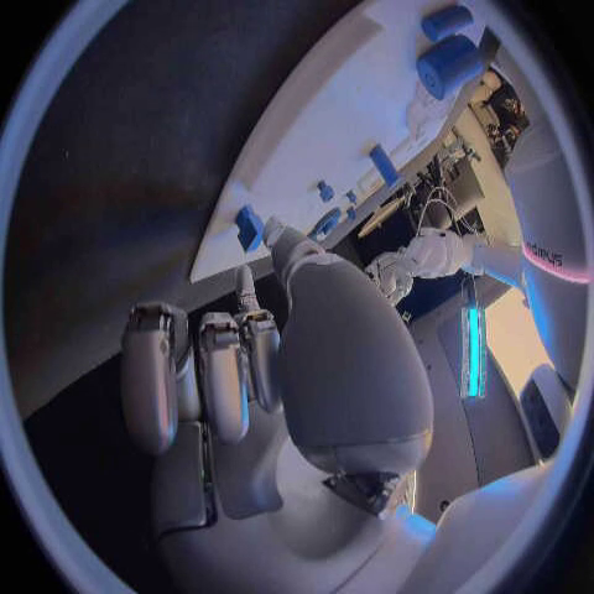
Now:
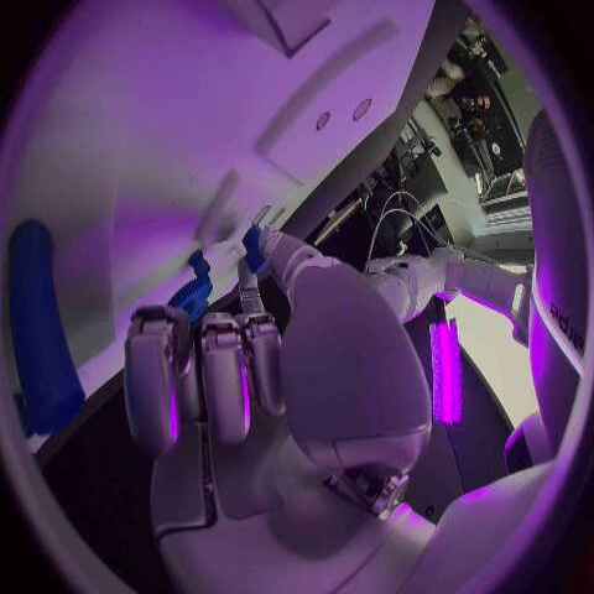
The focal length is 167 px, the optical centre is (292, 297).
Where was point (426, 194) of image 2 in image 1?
[465, 198]
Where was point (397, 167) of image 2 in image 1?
[438, 169]
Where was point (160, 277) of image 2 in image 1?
[341, 192]
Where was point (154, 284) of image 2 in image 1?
[338, 194]
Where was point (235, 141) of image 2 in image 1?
[388, 150]
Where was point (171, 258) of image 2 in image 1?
[350, 185]
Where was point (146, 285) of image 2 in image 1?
[339, 192]
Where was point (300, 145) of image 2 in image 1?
[400, 155]
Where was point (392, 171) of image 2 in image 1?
[434, 173]
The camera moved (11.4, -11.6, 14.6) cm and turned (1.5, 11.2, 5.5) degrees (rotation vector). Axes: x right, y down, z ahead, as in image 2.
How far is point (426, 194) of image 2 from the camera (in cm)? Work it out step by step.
Match in image 1: (465, 198)
Lens distortion: too large to triangulate
Estimated depth ≈ 94.3 cm
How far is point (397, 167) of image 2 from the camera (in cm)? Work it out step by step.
Match in image 1: (438, 169)
Lens distortion: too large to triangulate
Estimated depth ≈ 49.4 cm
